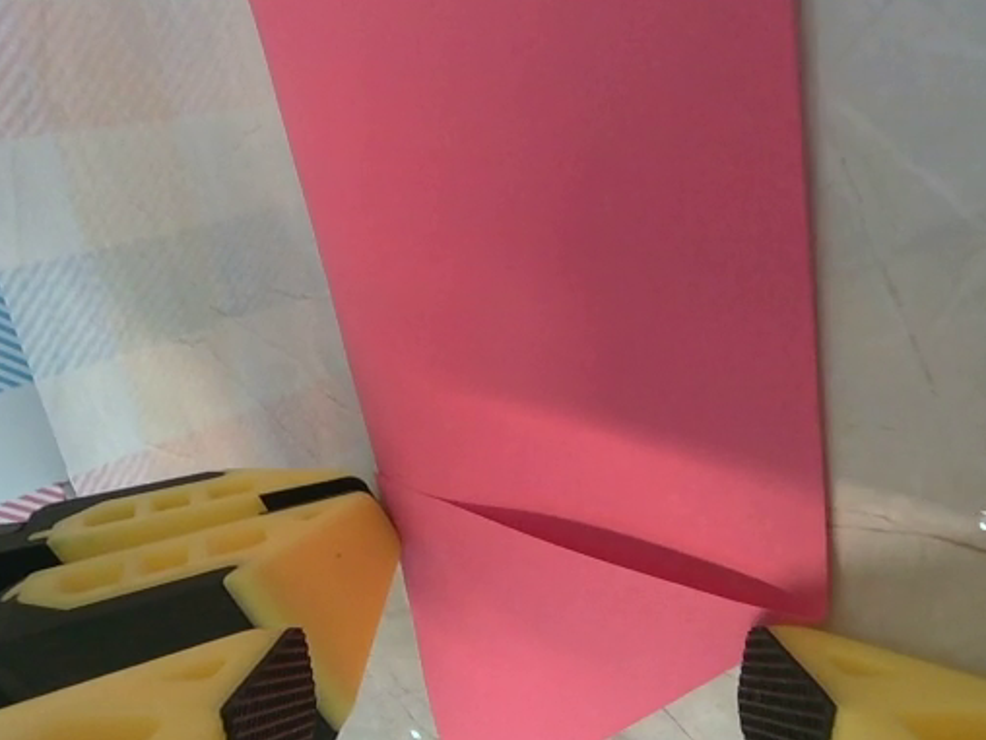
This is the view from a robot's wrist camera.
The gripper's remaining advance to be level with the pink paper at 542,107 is 30 mm.
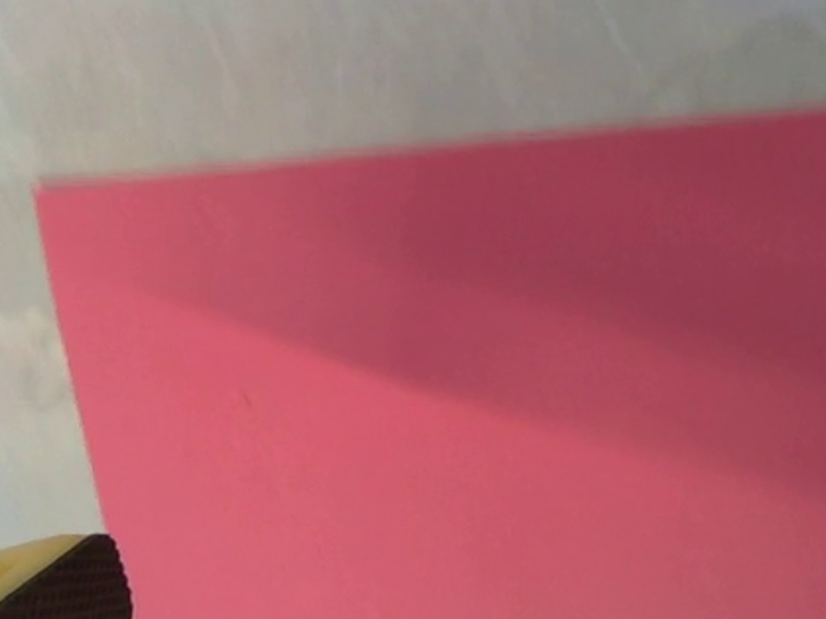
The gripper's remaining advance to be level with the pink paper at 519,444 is 23 mm.
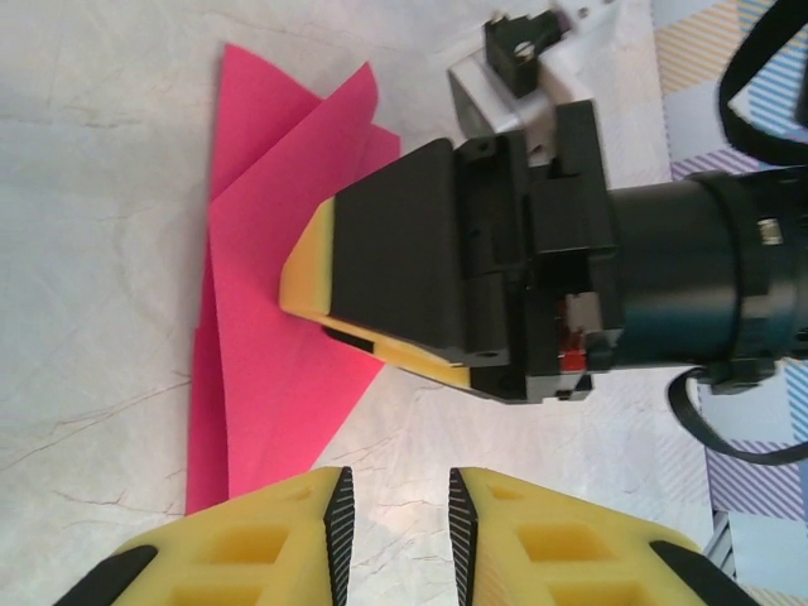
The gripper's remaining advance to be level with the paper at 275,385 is 76 mm.
